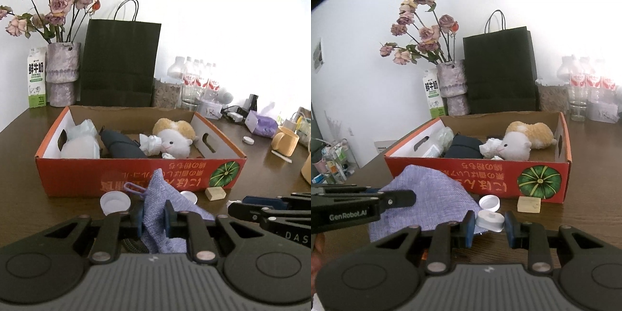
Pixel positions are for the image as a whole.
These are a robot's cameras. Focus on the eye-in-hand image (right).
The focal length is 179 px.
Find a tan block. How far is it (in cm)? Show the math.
Location: (529, 205)
Edge pixels: (517, 203), (540, 205)
Apparent size = sqrt((540 - 517)**2 + (205 - 203)**2) = 23 px
True size ~ 3.3 cm
Distance from the camera = focal length * true size / apparent size = 179 * 3.3 / 23 = 25.7 cm
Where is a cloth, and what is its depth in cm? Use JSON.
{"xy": [432, 189], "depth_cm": 19.5}
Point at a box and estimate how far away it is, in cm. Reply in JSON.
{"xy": [489, 175], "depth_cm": 25.1}
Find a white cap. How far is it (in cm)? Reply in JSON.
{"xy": [489, 202], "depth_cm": 26.0}
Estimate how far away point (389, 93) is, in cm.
91.1
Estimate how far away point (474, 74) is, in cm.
59.7
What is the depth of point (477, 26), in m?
0.560
